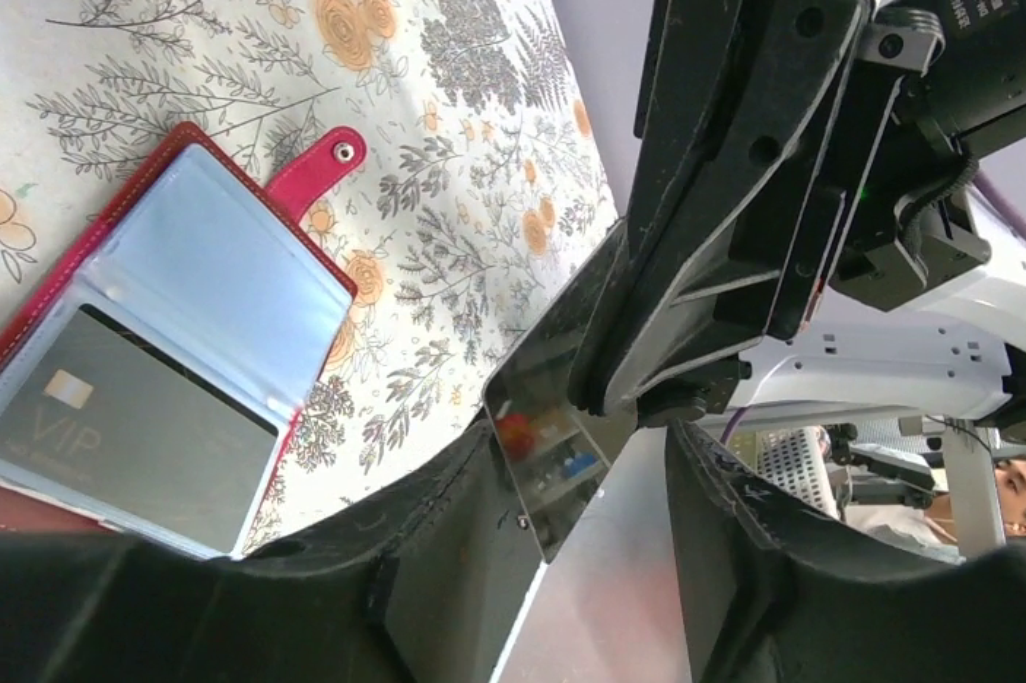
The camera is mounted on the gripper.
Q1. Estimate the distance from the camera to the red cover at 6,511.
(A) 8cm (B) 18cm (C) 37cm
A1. B

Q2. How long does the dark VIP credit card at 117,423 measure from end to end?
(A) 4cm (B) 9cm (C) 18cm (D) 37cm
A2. B

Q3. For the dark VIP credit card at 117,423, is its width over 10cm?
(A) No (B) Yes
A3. A

